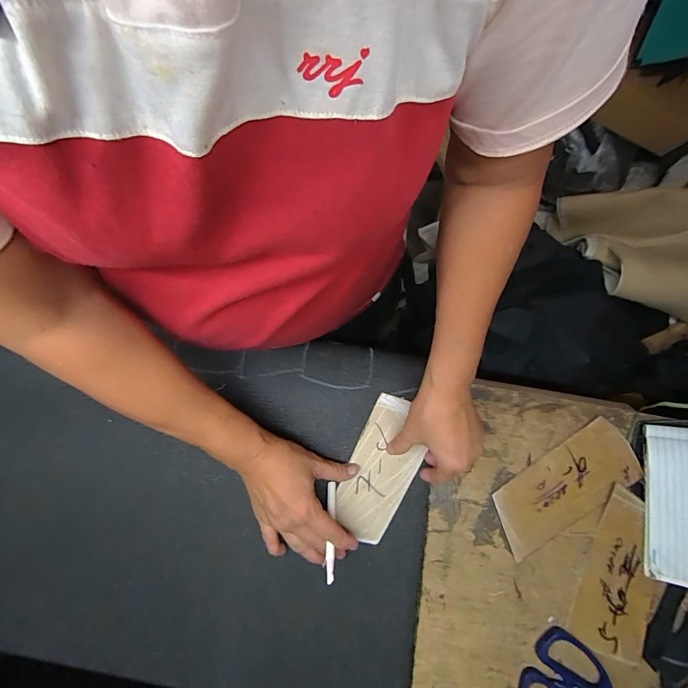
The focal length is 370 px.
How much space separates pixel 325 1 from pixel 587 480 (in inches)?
18.27

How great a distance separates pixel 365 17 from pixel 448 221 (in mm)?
213

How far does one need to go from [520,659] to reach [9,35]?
560 mm

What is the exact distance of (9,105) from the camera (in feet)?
0.41

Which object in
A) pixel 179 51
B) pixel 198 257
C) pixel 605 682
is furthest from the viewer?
pixel 605 682

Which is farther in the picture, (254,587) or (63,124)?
(254,587)

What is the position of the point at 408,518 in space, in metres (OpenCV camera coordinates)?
(0.069, 0.187, 0.394)

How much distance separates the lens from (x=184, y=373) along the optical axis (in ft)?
1.01

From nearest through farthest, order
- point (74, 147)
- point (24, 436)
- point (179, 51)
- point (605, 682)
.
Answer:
point (179, 51)
point (74, 147)
point (605, 682)
point (24, 436)

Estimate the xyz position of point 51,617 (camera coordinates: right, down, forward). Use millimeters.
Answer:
(-301, 281, 377)

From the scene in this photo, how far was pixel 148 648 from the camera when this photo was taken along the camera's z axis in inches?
14.44

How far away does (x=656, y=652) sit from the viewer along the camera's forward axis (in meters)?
0.36

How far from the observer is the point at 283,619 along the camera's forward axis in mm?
373

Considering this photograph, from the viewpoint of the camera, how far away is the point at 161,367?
296 mm

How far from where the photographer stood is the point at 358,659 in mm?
369

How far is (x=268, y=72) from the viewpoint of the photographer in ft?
0.47

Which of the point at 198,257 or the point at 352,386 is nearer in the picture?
the point at 198,257

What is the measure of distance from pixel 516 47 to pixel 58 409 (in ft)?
1.75

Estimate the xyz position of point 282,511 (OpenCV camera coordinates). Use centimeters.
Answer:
(-5.7, 15.5, 34.0)

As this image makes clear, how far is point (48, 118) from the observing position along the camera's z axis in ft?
0.44

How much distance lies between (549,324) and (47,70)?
61.1cm

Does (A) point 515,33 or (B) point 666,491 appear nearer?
(A) point 515,33

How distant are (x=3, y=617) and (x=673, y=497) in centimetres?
69.1
